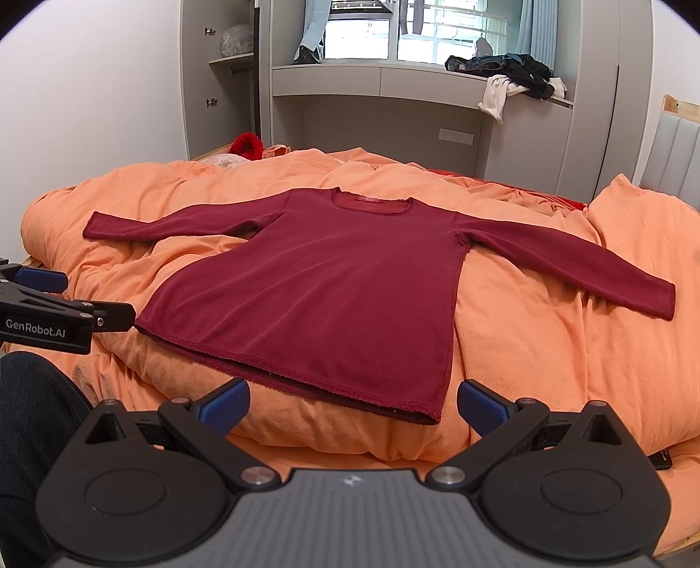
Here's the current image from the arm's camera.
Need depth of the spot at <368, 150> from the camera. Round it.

Maybe 228 cm.

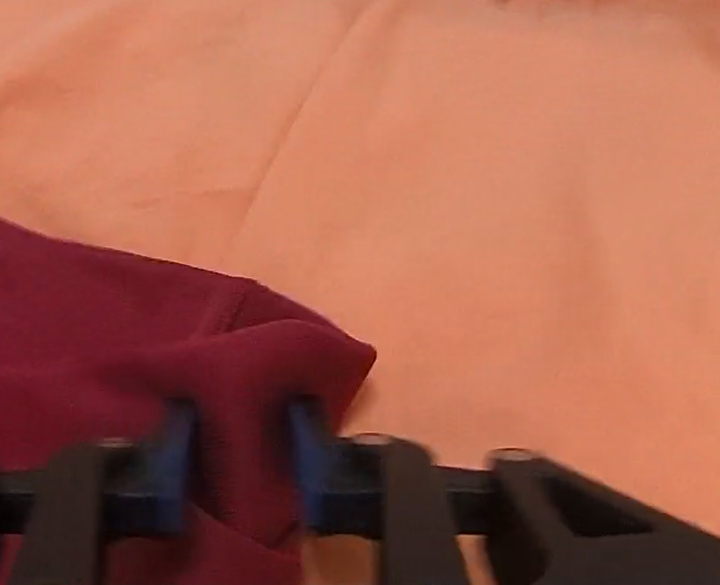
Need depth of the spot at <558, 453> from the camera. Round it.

Maybe 18 cm.

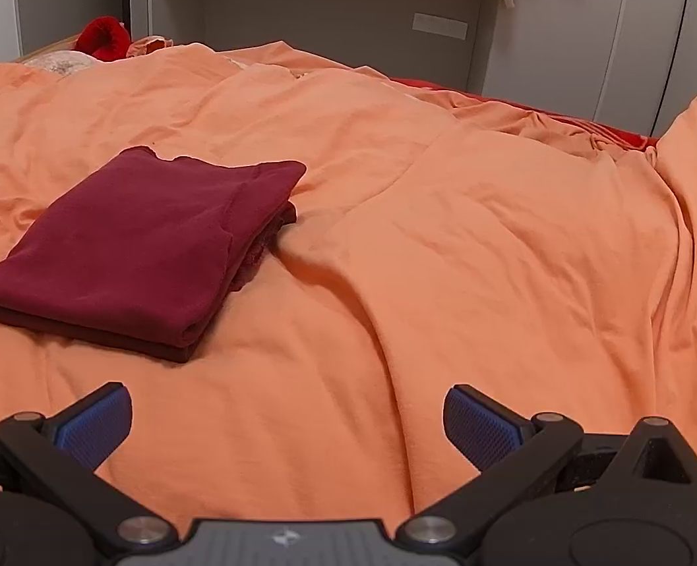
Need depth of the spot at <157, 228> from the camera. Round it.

Maybe 36 cm.

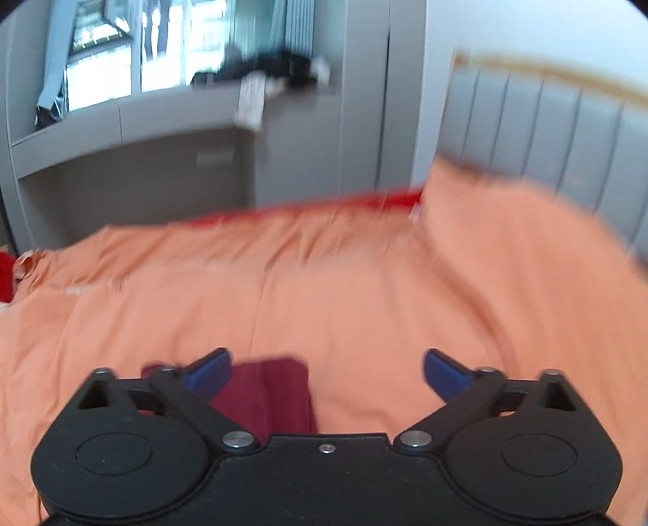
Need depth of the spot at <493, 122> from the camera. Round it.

Maybe 95 cm.

